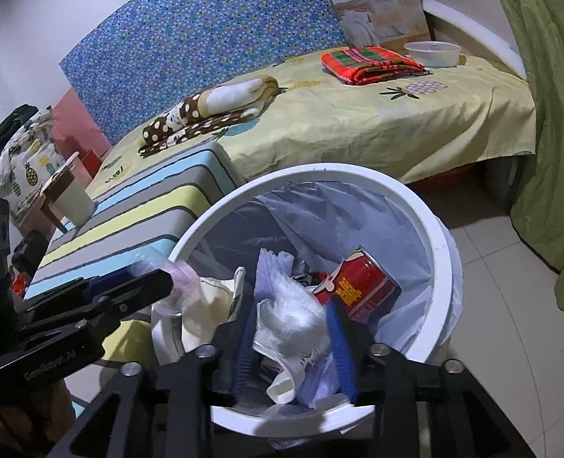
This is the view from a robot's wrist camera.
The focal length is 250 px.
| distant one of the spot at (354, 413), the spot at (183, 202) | spot at (183, 202) |
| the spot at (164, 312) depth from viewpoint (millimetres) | 178 |
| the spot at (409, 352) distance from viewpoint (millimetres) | 109 |
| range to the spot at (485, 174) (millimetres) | 687 |
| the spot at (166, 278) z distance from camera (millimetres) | 147 |
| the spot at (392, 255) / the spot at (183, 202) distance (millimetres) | 261 |
